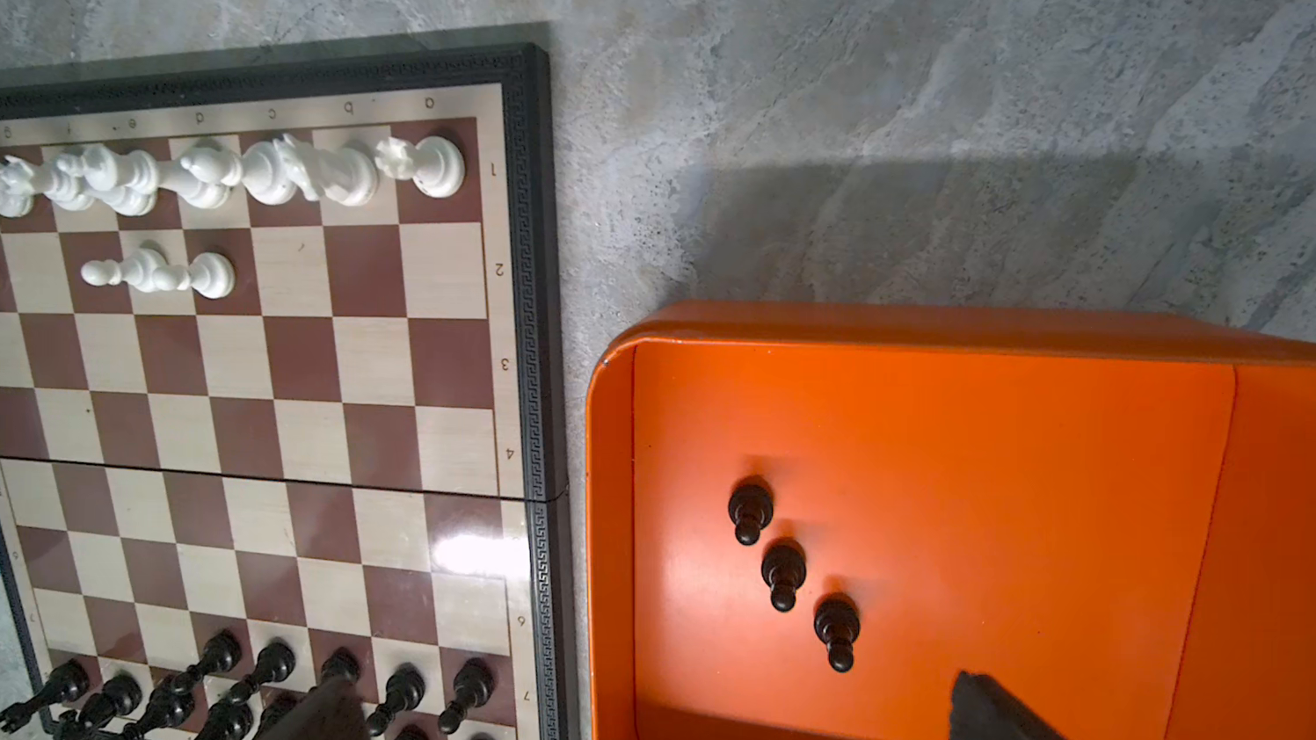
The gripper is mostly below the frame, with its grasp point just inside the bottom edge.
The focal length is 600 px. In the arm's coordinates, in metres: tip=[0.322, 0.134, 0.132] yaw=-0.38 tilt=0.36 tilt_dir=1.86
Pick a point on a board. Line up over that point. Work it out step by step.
Board: at (281, 461)
Spot straight below the gripper: (724, 455)
Error right in the image ≈ -0.176 m
Error up in the image ≈ -0.011 m
Image right, in the arm's axes = (cos(yaw), sin(yaw)) = (cos(-0.38), sin(-0.38)) = (0.929, -0.371)
Image up, in the arm's axes = (-sin(yaw), cos(yaw)) = (0.371, 0.929)
Move = error right * image right + error up * image up = -0.176 * (0.929, -0.371) + (-0.011) * (0.371, 0.929) = (-0.168, 0.055) m
Target = tip + move = (0.322, 0.134) + (-0.168, 0.055) = (0.154, 0.189) m
Distance to move = sqrt((-0.168)^2 + 0.055^2) = 0.177 m
Lined up to begin with (within 0.02 m)? 0.177 >= 0.02, so no
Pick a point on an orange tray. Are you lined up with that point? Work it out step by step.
Orange tray: at (1101, 505)
Spot straight below the gripper: (724, 455)
Error right in the image ≈ 0.119 m
Error up in the image ≈ -0.009 m
Image right, in the arm's axes = (cos(yaw), sin(yaw)) = (cos(-0.38), sin(-0.38)) = (0.929, -0.371)
Image up, in the arm's axes = (-sin(yaw), cos(yaw)) = (0.371, 0.929)
Move = error right * image right + error up * image up = 0.119 * (0.929, -0.371) + (-0.009) * (0.371, 0.929) = (0.107, -0.053) m
Target = tip + move = (0.322, 0.134) + (0.107, -0.053) = (0.429, 0.081) m
Distance to move = sqrt(0.107^2 + (-0.053)^2) = 0.119 m
Lined up (within 0.02 m)? 0.119 >= 0.02, so no
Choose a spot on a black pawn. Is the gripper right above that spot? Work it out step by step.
Black pawn: at (64, 685)
Spot straight below the gripper: (724, 455)
Error right in the image ≈ -0.311 m
Error up in the image ≈ -0.123 m
Image right, in the arm's axes = (cos(yaw), sin(yaw)) = (cos(-0.38), sin(-0.38)) = (0.929, -0.371)
Image up, in the arm's axes = (-sin(yaw), cos(yaw)) = (0.371, 0.929)
Move = error right * image right + error up * image up = -0.311 * (0.929, -0.371) + (-0.123) * (0.371, 0.929) = (-0.335, 0.001) m
Target = tip + move = (0.322, 0.134) + (-0.335, 0.001) = (-0.013, 0.135) m
Distance to move = sqrt((-0.335)^2 + 0.001^2) = 0.335 m
Lined up (within 0.02 m)? 0.335 >= 0.02, so no
